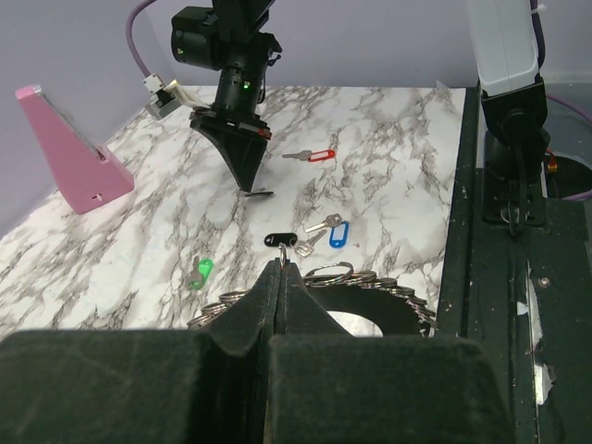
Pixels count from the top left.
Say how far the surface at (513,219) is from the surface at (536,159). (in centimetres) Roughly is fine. 8cm
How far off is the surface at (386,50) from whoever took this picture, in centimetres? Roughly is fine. 73cm
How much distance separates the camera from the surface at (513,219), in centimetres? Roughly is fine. 45cm
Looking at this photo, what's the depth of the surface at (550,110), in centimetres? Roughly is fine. 59cm
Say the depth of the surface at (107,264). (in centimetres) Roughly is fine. 53cm
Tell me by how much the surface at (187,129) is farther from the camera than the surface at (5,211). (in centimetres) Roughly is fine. 13cm
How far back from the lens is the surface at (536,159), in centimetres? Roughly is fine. 45cm
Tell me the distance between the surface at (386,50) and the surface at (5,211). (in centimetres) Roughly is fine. 78cm
